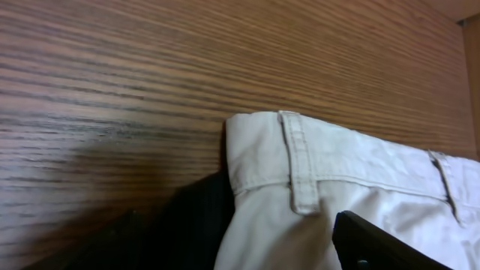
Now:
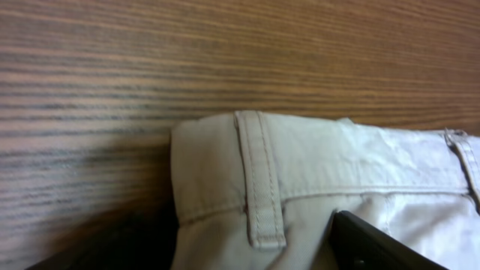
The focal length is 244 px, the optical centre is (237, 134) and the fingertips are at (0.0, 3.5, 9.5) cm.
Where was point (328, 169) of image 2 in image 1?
[347, 163]
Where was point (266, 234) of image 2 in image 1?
[306, 203]
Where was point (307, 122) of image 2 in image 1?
[330, 126]
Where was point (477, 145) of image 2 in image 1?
[453, 163]
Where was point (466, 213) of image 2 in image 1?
[445, 214]
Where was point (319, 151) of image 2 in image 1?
[340, 149]
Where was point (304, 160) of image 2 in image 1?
[331, 154]
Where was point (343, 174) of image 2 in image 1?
[358, 169]
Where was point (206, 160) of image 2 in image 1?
[259, 144]
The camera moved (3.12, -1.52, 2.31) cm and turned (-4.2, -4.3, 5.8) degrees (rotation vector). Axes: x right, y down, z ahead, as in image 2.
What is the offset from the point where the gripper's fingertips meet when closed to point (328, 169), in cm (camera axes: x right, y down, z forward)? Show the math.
Match in image 1: (347, 163)
Lens distortion: small
With the camera's turn undone = (347, 163) rotated by (4.2, 4.3, -5.8) degrees = (371, 133)
Disparity in x = 371 - 328 = 43 px
Pixels from centre = 371 - 237 = 134 px
Depth = (focal length * move right - pixels from centre * move ahead) / disparity = (244 * 3.12 - 134 * 2.31) / 43 = (761.28 - 309.54) / 43 = 451.74 / 43 = 10.5 cm
Right of the camera = (x - centre x) * depth / focal length = (328 - 237) * 10.5 / 244 = 3.9 cm
Down from the camera = (y - centre y) * depth / focal length = (169 - 134) * 10.5 / 244 = 1.5 cm
From the fingertips = (right, down, depth) - fingertips = (3.9, 1.5, 10.5) - (0.0, 3.5, 9.5) = (3.9, -2.0, 1.0) cm
Is that point where the fingertips would close? no
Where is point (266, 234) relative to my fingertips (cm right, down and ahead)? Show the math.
Match in image 1: (306, 203)
Lens distortion: small
With the camera's turn undone = (306, 203) rotated by (4.2, 4.3, -5.8) degrees = (331, 177)
Disparity in x = 331 - 266 = 65 px
Pixels from centre = 331 - 237 = 94 px
Depth = (focal length * move right - pixels from centre * move ahead) / disparity = (244 * 3.12 - 94 * 2.31) / 65 = (761.28 - 217.14) / 65 = 544.14 / 65 = 8.4 cm
Right of the camera = (x - centre x) * depth / focal length = (266 - 237) * 8.4 / 244 = 1.0 cm
Down from the camera = (y - centre y) * depth / focal length = (234 - 134) * 8.4 / 244 = 3.4 cm
From the fingertips = (right, down, depth) - fingertips = (1.0, 3.4, 8.4) - (0.0, 3.5, 9.5) = (1.0, -0.1, -1.1) cm
Is that point where the fingertips would close? yes
